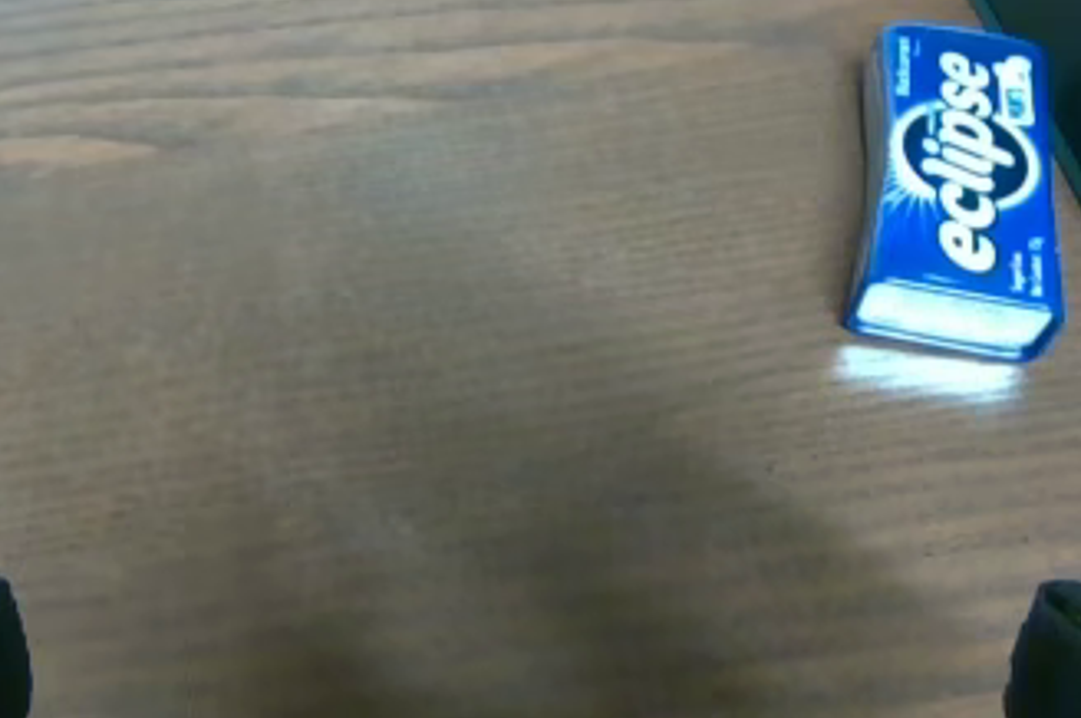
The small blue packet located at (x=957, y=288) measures 37 mm across.
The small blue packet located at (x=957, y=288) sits 210 mm from the camera.
